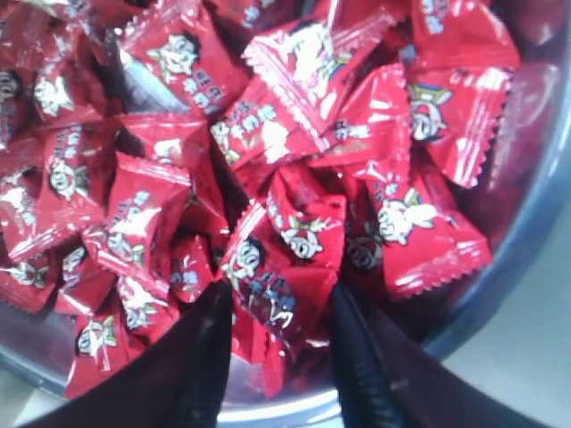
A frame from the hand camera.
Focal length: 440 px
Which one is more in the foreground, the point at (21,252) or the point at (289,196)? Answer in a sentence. Looking at the point at (21,252) and the point at (289,196), the camera sits closer to the point at (289,196).
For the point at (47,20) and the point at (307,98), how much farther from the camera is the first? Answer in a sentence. Measured from the camera, the point at (47,20) sits behind the point at (307,98) by 20 mm.
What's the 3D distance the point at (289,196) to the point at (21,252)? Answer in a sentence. The Euclidean distance from the point at (289,196) to the point at (21,252) measures 105 mm.
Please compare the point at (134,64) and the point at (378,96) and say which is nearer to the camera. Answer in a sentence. Between the point at (134,64) and the point at (378,96), the one closer to the camera is the point at (378,96).
